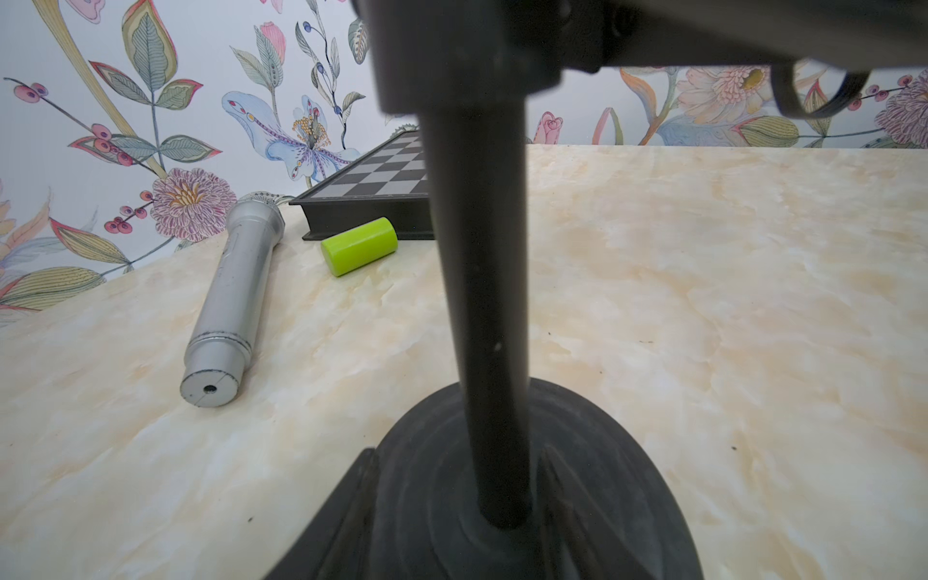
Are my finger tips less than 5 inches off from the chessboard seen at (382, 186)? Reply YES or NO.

NO

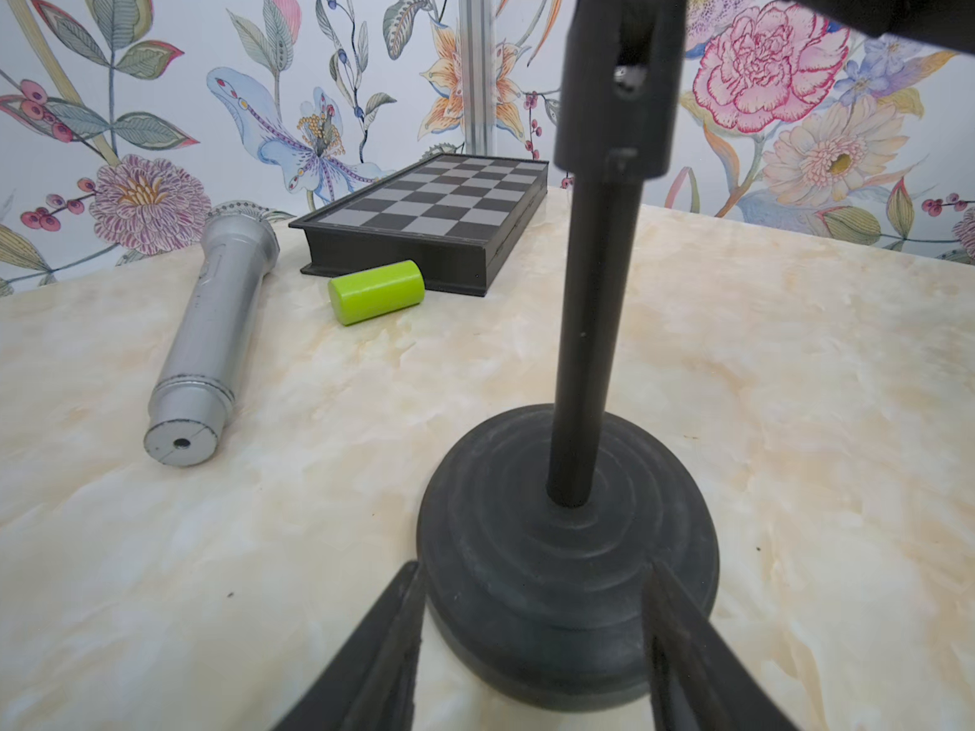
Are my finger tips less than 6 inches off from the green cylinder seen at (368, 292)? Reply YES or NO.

NO

